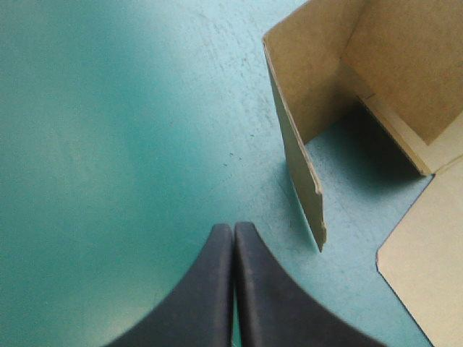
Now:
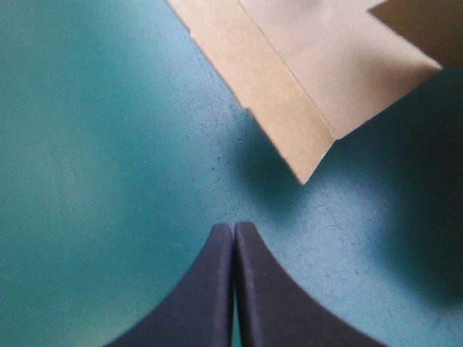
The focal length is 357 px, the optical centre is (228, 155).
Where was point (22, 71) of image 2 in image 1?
[29, 65]
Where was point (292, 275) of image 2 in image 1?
[307, 271]
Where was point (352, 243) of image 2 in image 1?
[367, 239]
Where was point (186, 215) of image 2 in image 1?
[199, 211]
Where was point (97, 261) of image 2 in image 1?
[113, 258]
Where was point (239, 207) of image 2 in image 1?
[253, 203]
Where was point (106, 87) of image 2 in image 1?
[115, 80]
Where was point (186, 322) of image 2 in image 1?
on the gripper
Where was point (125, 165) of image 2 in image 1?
[137, 162]
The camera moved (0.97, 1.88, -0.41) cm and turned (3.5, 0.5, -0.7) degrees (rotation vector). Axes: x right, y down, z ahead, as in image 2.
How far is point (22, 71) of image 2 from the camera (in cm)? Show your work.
Match in image 1: (29, 65)
Lens distortion: small
Corrected for the turn = (29, 65) rotated by (-3.5, -0.5, 0.7) degrees = (29, 85)
Parallax in y = 85 − 71 = 14 px
Pixels from centre = 85 − 155 = -70 px
Depth = (focal length × move down − pixels from centre × move ahead) / parallax = (357 × 1.88 − (-70) × (-0.41)) / 14 = (671.16 − 28.7) / 14 = 642.46 / 14 = 45.9 cm
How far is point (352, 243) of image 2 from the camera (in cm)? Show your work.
Match in image 1: (367, 239)
Lens distortion: small
Corrected for the turn = (367, 239) rotated by (-3.5, -0.5, 0.7) degrees = (365, 264)
Parallax in y = 264 − 243 = 21 px
Pixels from centre = 264 − 155 = 109 px
Depth = (focal length × move down − pixels from centre × move ahead) / parallax = (357 × 1.88 − 109 × (-0.41)) / 21 = (671.16 − (-44.69)) / 21 = 715.85 / 21 = 34.1 cm
